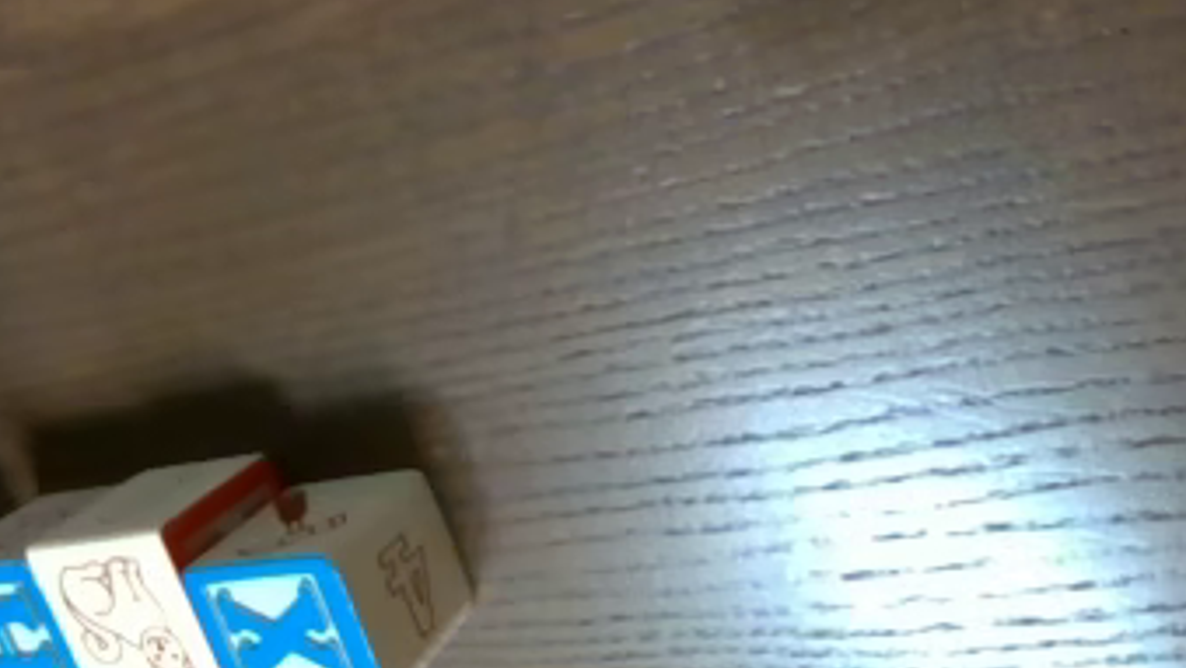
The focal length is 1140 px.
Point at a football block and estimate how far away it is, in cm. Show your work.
Position in the image: (330, 592)
Edge pixels: (216, 656), (456, 549)
Apparent size = √((456 − 216)² + (656 − 549)²) = 263 px
Actual size ≈ 4.1 cm
Depth = focal length × actual size ÷ apparent size = 1140 × 4.1 ÷ 263 = 17.8 cm
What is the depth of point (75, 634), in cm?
18.9
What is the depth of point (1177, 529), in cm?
16.6
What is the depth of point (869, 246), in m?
0.163
